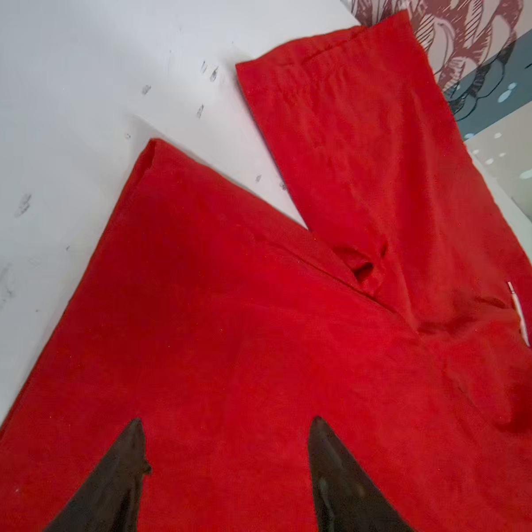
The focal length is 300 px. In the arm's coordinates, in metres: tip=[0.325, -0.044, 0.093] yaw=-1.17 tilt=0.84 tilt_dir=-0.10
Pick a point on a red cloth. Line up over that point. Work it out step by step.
Red cloth: at (236, 324)
Going straight down, the gripper lands at: (152, 394)
Gap right in the image ≈ 0.052 m
Gap up in the image ≈ 0.036 m
Image right, in the arm's axes = (cos(yaw), sin(yaw)) = (cos(-1.17), sin(-1.17)) = (0.390, -0.921)
Image up, in the arm's axes = (-sin(yaw), cos(yaw)) = (0.921, 0.390)
Move = gap right · image right + gap up · image up = 0.052 · (0.390, -0.921) + 0.036 · (0.921, 0.390) = (0.053, -0.034) m
Target = tip + move = (0.325, -0.044) + (0.053, -0.034) = (0.378, -0.078) m
Length of the move = √(0.053² + (-0.034)²) = 0.063 m
Lined up before the move (within 0.02 m)? 0.063 ≥ 0.02, so no
